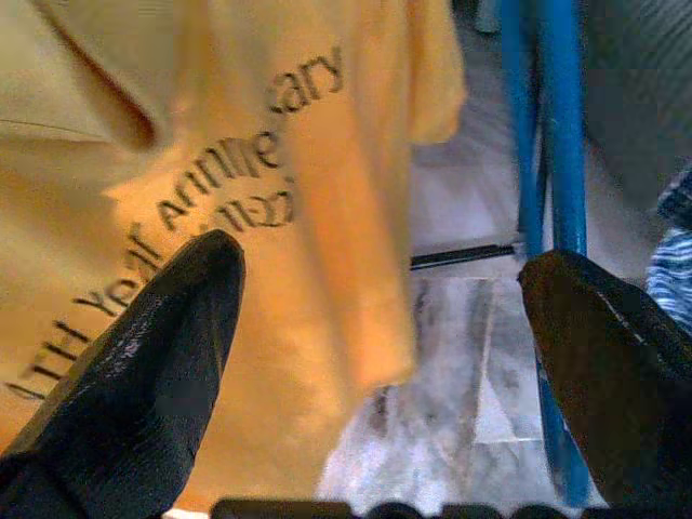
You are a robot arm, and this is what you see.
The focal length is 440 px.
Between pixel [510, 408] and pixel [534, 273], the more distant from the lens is pixel [510, 408].
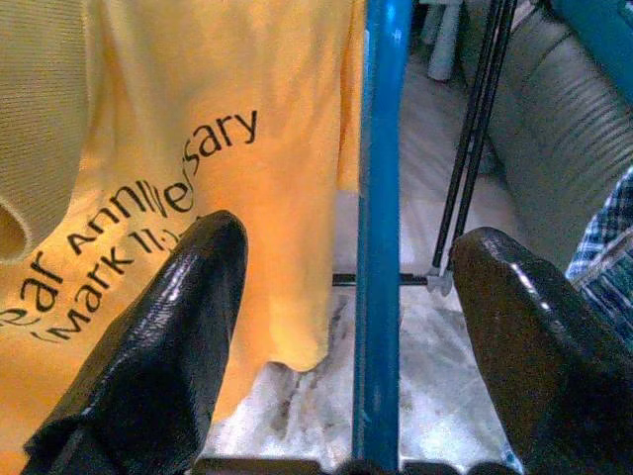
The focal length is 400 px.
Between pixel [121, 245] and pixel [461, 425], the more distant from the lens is pixel [461, 425].
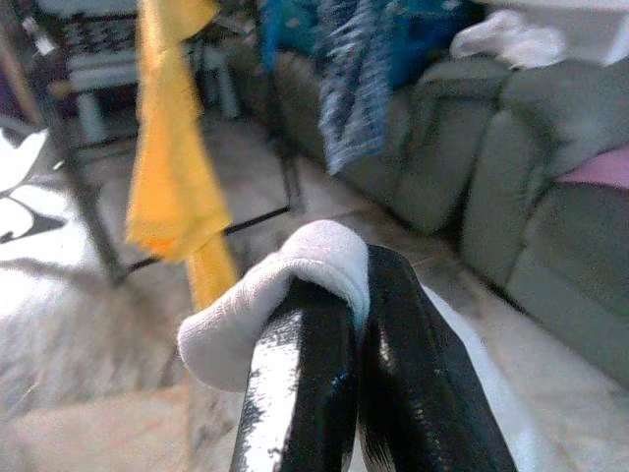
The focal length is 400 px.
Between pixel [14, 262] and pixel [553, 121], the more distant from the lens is pixel [14, 262].
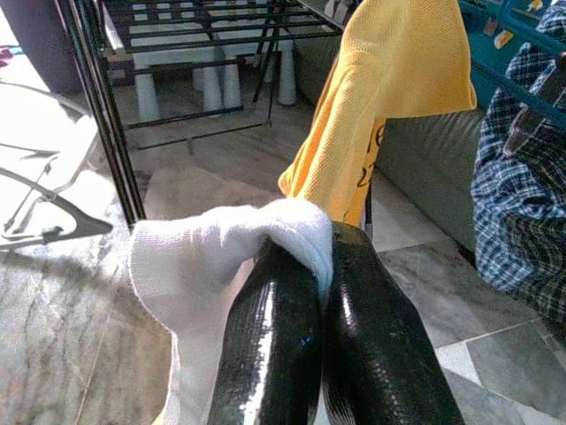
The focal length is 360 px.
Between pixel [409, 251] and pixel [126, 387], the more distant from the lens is pixel [409, 251].
